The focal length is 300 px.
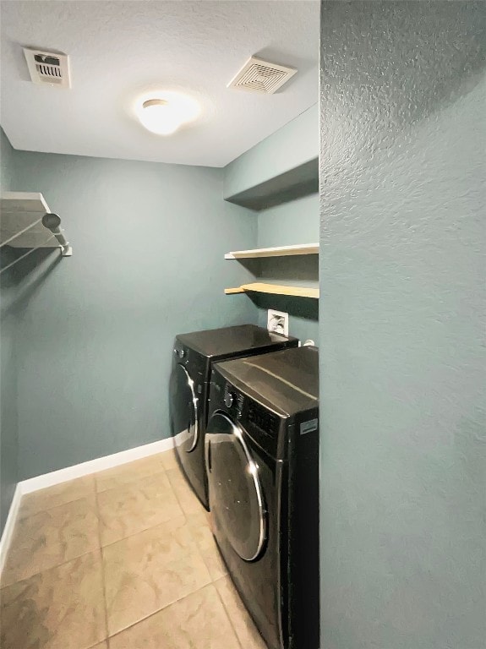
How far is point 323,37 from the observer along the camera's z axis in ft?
2.56

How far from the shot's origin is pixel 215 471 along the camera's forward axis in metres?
1.53

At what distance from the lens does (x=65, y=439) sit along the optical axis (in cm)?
220

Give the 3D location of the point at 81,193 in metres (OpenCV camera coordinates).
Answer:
(-1.10, -0.89, 2.05)

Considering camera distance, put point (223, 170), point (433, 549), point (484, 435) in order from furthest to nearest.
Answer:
point (223, 170) > point (433, 549) > point (484, 435)

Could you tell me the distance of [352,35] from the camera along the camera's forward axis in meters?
0.70

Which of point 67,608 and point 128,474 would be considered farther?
point 128,474

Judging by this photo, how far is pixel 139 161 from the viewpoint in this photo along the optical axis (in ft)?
7.23

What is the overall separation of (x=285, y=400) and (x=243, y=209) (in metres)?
1.96

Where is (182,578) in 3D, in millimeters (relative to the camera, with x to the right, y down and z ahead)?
(-301, 1275, 1517)

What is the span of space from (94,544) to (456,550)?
6.17ft

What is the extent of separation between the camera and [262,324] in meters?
2.73

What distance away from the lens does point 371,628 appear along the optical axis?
756 millimetres

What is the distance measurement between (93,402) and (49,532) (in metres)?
0.80

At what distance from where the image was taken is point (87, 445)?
227 cm

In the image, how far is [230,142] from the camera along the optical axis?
192cm

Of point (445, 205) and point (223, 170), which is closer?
point (445, 205)

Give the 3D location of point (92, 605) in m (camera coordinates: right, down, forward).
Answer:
(-0.69, 1.30, 1.39)

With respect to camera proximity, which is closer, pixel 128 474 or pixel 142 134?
pixel 142 134

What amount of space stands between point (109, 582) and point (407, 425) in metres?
1.70

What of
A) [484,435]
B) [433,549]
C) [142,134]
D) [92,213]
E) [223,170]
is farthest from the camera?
[223,170]

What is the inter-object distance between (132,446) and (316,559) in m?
1.75

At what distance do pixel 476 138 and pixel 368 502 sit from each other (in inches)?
30.7
